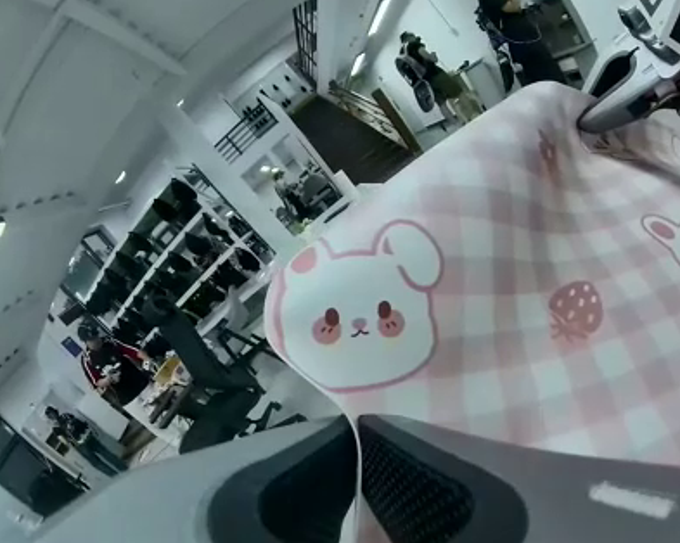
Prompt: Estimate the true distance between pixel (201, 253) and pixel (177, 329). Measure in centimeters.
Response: 116.6 centimeters

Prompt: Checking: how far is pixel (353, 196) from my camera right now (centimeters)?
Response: 137.3 centimeters

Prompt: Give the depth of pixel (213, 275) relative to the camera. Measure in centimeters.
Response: 233.2 centimeters

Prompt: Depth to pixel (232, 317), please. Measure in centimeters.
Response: 199.1 centimeters

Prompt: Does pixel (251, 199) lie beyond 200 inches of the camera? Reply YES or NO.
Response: NO

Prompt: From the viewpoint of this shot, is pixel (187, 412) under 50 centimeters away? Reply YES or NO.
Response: NO

